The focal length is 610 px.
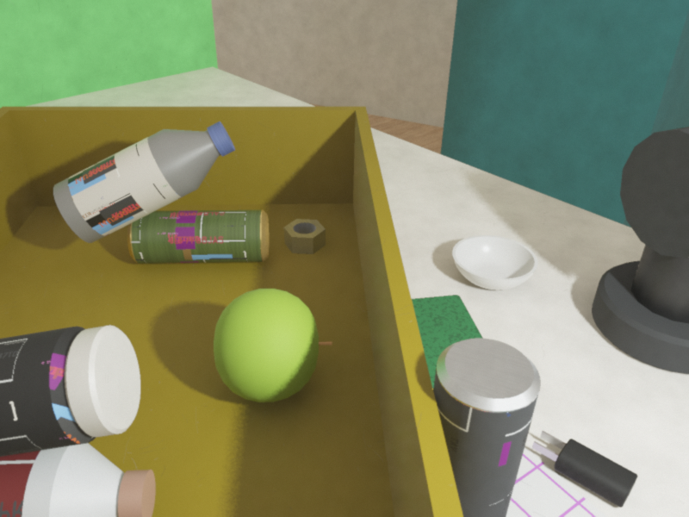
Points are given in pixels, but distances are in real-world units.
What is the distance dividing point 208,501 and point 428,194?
48.8 centimetres

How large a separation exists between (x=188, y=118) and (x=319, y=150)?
0.493 feet

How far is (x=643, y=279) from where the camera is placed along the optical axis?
51.7 centimetres

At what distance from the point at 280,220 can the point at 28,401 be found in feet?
1.431

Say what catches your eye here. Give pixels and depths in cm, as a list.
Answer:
- can (485,420): 29.6 cm
- nut (304,236): 63.2 cm
- jar (65,388): 29.0 cm

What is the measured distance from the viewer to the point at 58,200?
0.544 meters

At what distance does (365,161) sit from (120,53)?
73.7 centimetres

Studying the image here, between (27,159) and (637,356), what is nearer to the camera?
(637,356)

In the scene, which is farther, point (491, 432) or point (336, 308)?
point (336, 308)

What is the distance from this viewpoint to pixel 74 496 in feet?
1.080

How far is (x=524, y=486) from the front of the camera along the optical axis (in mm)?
409

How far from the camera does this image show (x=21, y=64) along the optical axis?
0.990 metres

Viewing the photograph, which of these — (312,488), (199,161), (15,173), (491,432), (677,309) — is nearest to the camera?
(491,432)

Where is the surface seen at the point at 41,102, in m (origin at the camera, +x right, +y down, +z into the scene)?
(-0.516, -0.266, 1.035)

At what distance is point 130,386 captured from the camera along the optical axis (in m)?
0.327

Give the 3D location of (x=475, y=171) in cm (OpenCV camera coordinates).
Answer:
(18.0, -11.8, 83.0)

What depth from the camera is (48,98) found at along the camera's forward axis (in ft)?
3.413

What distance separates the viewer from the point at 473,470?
1.038ft
